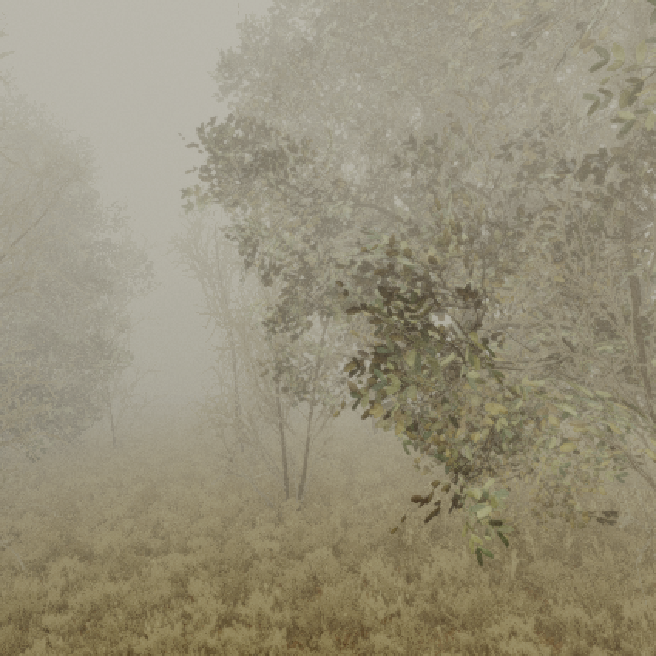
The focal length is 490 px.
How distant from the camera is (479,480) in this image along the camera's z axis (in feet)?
26.4

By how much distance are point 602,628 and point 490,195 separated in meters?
6.01

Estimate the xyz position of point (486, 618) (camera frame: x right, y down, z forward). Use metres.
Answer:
(1.96, 3.61, 6.20)

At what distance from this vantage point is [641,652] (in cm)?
539

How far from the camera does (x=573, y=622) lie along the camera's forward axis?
5.91 metres

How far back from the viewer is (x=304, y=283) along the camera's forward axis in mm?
9398

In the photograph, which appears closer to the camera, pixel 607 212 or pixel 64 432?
pixel 607 212

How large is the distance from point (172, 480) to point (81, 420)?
8923 millimetres

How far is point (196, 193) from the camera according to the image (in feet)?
28.0

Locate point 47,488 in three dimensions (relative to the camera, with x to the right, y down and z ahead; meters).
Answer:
(-8.90, 5.07, 15.33)

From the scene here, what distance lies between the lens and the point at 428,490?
475 inches

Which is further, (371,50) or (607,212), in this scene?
(371,50)

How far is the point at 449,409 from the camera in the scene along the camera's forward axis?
230 inches

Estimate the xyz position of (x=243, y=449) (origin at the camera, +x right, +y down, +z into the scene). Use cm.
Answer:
(-305, 433, 1748)

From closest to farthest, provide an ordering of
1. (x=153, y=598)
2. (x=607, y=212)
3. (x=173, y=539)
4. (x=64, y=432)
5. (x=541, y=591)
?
(x=607, y=212) → (x=541, y=591) → (x=153, y=598) → (x=173, y=539) → (x=64, y=432)

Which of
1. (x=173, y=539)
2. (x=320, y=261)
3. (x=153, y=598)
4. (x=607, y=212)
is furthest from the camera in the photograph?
(x=173, y=539)

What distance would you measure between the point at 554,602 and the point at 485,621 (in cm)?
123

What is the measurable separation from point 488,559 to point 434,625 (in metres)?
1.65

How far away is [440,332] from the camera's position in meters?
5.76

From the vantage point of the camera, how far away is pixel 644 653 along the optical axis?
16.2 feet

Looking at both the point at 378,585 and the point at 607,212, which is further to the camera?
the point at 378,585

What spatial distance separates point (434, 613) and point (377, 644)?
1228 mm

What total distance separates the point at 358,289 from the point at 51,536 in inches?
329
